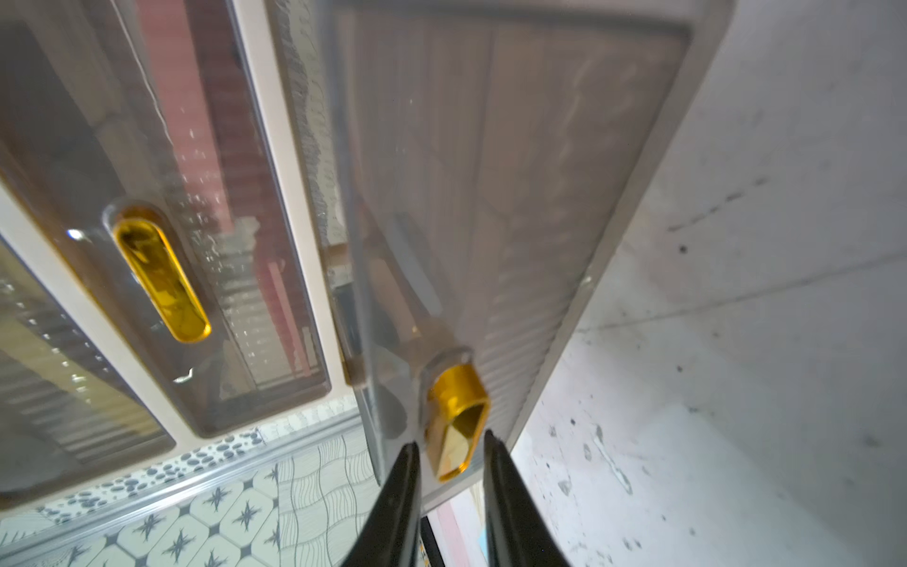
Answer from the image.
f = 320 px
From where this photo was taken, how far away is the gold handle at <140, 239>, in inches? I'd say 3.9 inches.
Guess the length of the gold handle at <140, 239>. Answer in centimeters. Approximately 4.9 centimeters.
